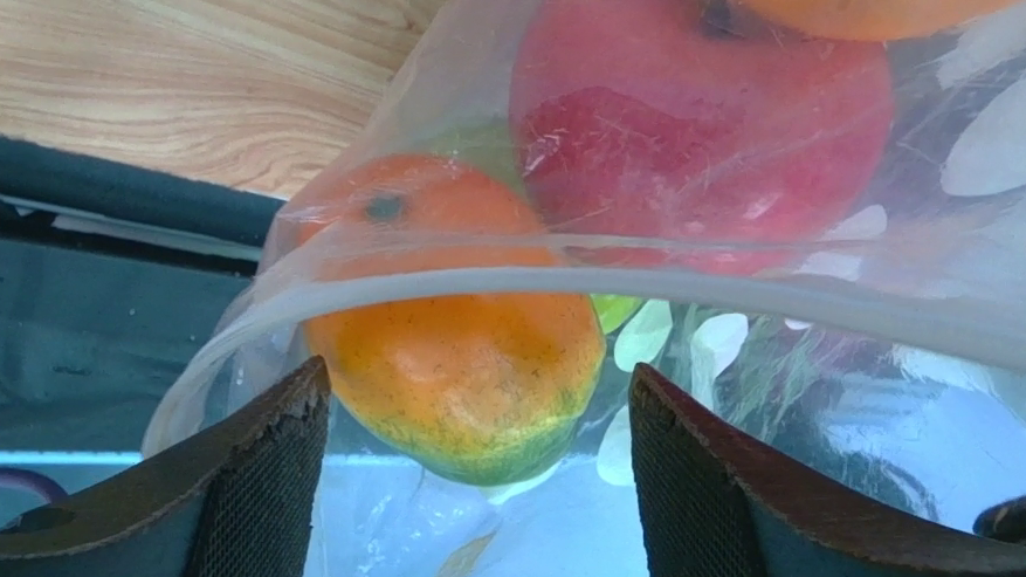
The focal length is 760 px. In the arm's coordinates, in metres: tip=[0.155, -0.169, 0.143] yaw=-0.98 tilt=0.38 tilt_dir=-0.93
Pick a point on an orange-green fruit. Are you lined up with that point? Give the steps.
Orange-green fruit: pixel (463, 370)
Where the gripper would land: (470, 353)
Error right in the image ~ -0.002 m
Error up in the image ~ -0.002 m
Image right, in the arm's axes = (cos(yaw), sin(yaw)) = (cos(-0.98), sin(-0.98)) = (0.557, -0.830)
Image up, in the arm's axes = (-sin(yaw), cos(yaw)) = (0.830, 0.557)
Move = error right * image right + error up * image up = -0.002 * (0.557, -0.830) + (-0.002) * (0.830, 0.557) = (-0.003, 0.001) m
New position = tip + move = (0.155, -0.169) + (-0.003, 0.001) = (0.152, -0.168) m
Distance to move = sqrt((-0.003)**2 + 0.001**2) = 0.003 m
Lined up (within 0.02 m)? 0.003 < 0.02, so yes
